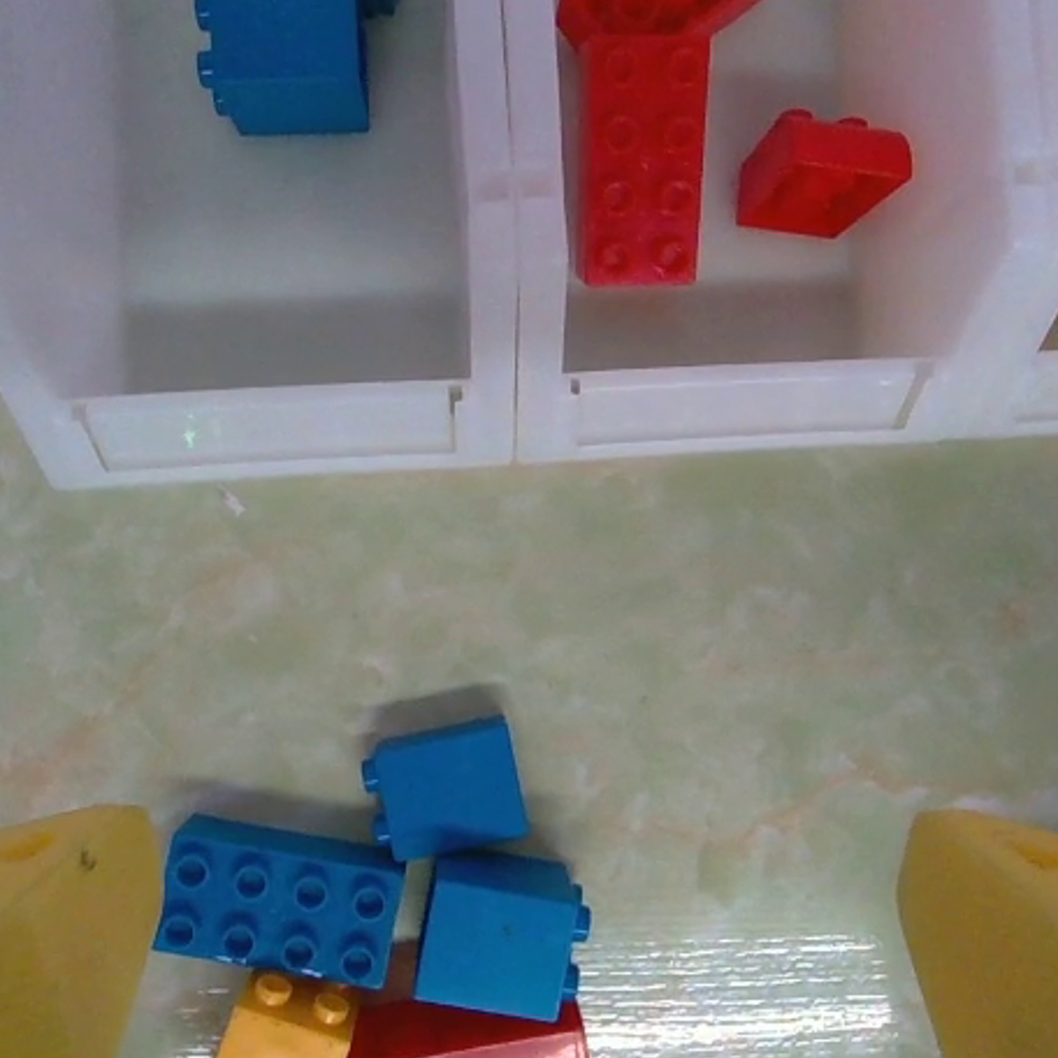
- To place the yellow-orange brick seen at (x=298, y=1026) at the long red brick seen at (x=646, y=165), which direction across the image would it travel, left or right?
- right
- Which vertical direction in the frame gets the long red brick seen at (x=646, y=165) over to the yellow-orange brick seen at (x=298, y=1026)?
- down
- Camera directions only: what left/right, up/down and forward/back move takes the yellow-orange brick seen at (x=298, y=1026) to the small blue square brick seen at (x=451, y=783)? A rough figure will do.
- 38 mm to the right, 58 mm up, 20 mm forward
